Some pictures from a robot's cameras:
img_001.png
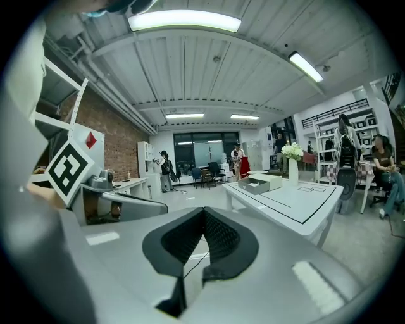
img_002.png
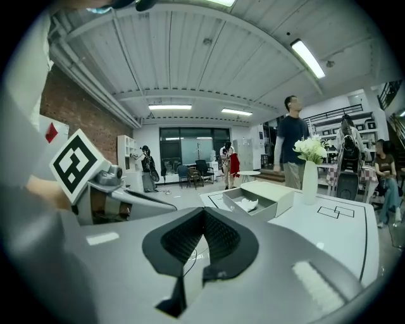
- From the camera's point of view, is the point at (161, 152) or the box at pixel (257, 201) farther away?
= point at (161, 152)
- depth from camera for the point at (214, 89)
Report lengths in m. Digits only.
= 2.21
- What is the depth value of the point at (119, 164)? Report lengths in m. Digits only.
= 2.30
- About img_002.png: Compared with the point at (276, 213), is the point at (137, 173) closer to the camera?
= No
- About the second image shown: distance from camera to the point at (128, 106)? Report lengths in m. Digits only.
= 2.30
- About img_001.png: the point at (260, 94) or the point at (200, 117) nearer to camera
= point at (260, 94)
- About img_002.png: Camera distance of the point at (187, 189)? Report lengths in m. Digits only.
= 3.16
